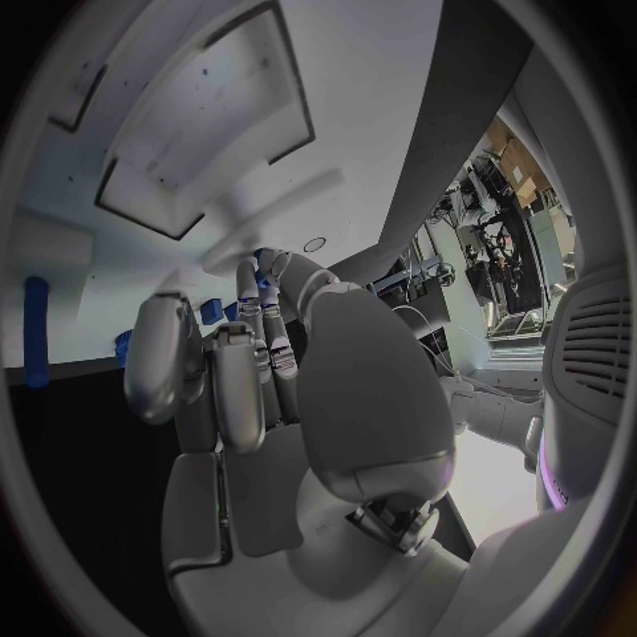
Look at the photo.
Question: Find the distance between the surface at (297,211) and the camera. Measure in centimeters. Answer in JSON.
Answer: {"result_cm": 10.5}

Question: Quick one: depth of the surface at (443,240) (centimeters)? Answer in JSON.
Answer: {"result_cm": 255.8}

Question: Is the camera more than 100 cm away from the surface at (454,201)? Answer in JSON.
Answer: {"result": true}

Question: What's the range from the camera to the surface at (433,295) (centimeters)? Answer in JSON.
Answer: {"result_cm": 132.2}

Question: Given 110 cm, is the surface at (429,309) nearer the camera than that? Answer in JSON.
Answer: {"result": false}

